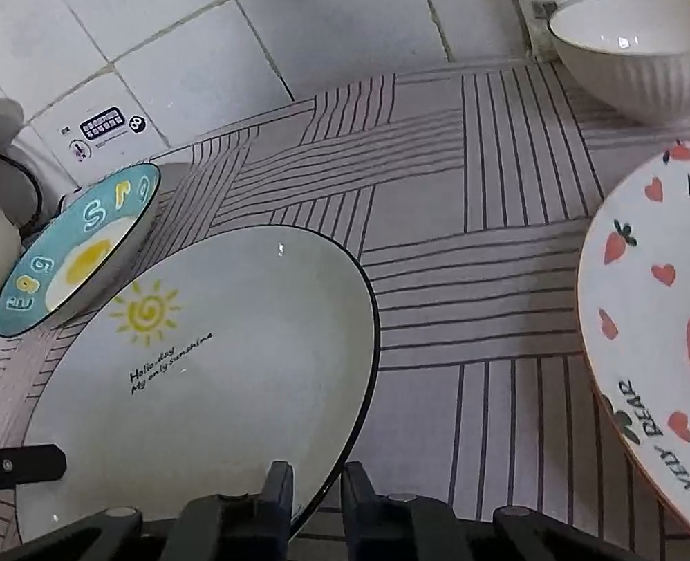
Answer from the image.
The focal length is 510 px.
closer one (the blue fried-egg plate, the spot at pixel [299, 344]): The spot at pixel [299, 344]
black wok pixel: No black wok in this image
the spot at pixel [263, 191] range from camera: 36.4 cm
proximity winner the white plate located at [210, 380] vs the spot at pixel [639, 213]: The spot at pixel [639, 213]
